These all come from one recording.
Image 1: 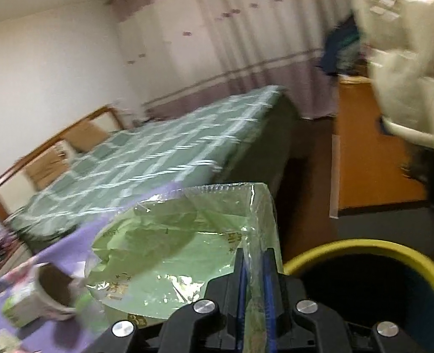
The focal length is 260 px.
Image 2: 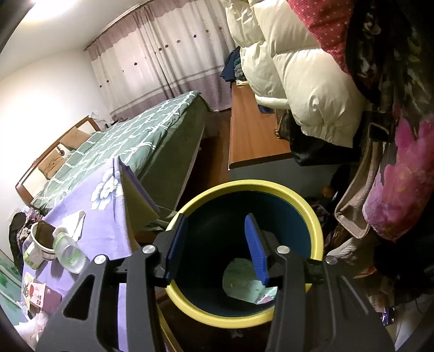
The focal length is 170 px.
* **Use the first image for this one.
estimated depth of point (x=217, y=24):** 2.6 meters
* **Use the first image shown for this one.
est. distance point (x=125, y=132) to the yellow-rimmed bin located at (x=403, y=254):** 2.9 meters
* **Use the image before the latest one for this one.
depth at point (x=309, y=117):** 2.7 meters
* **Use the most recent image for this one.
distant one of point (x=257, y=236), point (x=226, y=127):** Point (x=226, y=127)
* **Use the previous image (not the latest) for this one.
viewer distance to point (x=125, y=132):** 2.7 meters
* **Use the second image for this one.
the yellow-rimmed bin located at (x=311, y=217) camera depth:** 0.2 meters
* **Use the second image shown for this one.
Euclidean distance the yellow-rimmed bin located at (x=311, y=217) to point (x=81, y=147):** 2.7 meters
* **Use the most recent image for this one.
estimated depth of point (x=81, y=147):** 1.8 meters
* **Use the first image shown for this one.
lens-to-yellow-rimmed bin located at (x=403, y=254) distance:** 0.2 meters
